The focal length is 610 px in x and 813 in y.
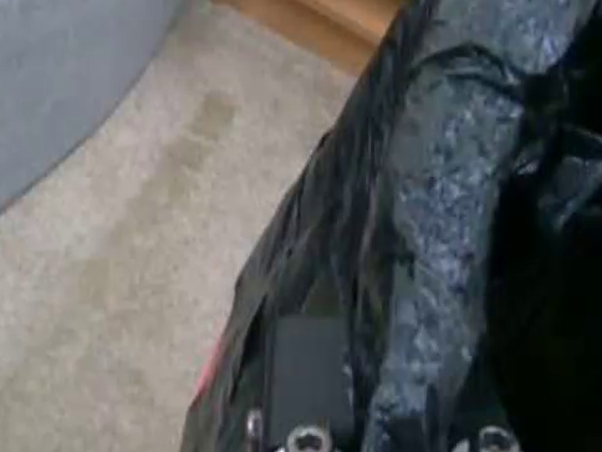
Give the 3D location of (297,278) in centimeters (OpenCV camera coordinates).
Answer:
(-0.1, 0.9, 13.8)

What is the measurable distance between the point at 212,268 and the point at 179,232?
49mm

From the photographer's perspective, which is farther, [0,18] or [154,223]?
[154,223]

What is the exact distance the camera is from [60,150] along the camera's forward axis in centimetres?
64.6

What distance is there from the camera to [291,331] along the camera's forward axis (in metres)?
0.114

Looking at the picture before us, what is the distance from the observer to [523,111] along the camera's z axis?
12.2 centimetres

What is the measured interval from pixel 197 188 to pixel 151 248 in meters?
0.098

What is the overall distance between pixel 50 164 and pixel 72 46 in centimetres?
9.6

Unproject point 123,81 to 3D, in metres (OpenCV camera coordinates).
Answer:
(-0.211, -0.128, 0.742)

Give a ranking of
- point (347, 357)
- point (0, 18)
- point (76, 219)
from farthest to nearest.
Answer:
point (76, 219)
point (0, 18)
point (347, 357)

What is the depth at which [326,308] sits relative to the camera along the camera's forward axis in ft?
0.396

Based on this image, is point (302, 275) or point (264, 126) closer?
point (302, 275)

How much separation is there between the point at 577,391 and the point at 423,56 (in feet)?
0.502

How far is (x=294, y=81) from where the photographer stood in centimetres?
92.6

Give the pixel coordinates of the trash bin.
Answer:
(457, 168)

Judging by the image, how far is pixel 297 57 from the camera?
3.187 ft

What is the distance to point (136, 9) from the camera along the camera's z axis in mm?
713

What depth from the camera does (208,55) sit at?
88.9cm
